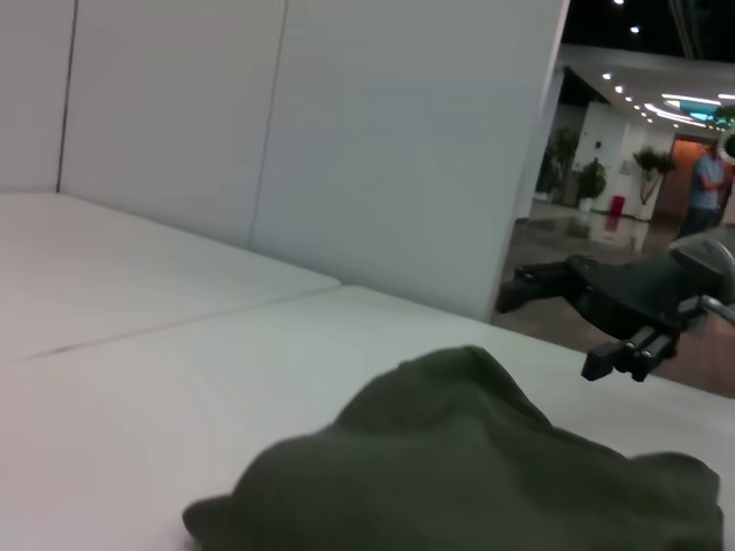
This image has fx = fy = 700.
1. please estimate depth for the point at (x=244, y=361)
About 60.6 cm
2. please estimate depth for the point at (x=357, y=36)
About 95.5 cm
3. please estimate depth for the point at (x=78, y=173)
About 120.2 cm
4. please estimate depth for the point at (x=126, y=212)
About 116.2 cm
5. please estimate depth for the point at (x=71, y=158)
About 120.4 cm
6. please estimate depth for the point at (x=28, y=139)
About 114.8 cm
